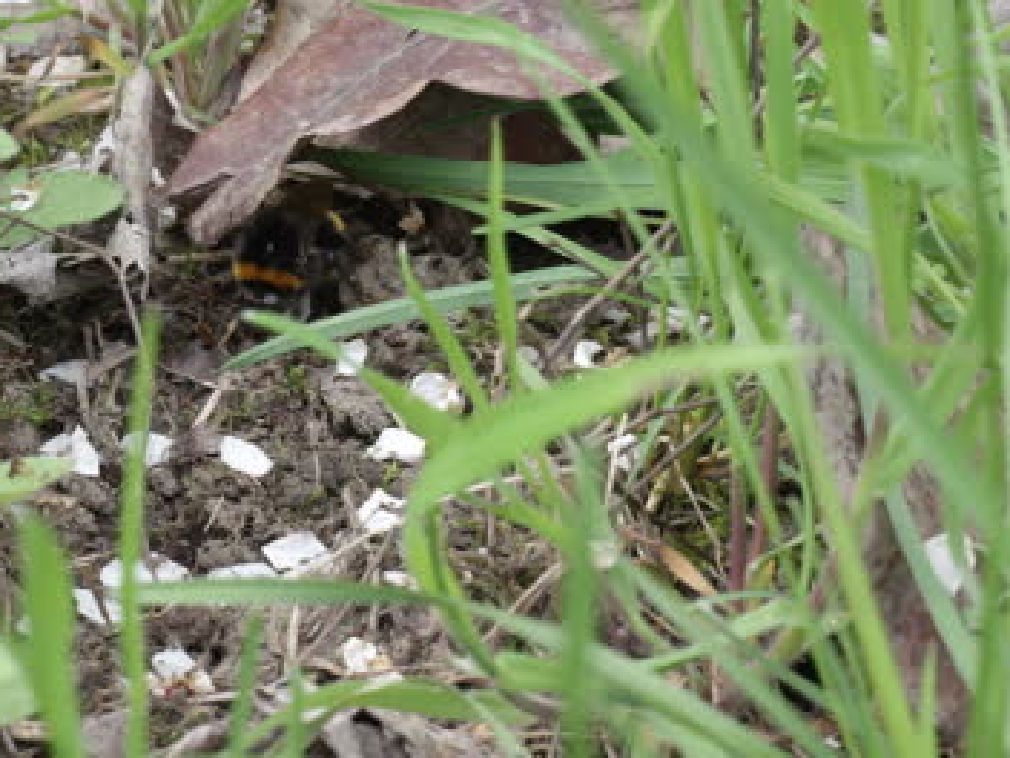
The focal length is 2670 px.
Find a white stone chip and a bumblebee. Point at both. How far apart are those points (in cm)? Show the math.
White stone chip: pixel (144, 572), depth: about 41.6 cm
Bumblebee: pixel (291, 259), depth: about 48.3 cm
Offset across the image: about 5.5 cm
Depth offset = 48.3 - 41.6 = 6.7 cm
Total distance = sqrt(offset across the image^2 + depth offset^2) = sqrt(5.5^2 + 6.7^2) = 8.7 cm
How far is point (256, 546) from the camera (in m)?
0.429
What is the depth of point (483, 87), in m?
0.486
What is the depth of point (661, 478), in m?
0.415
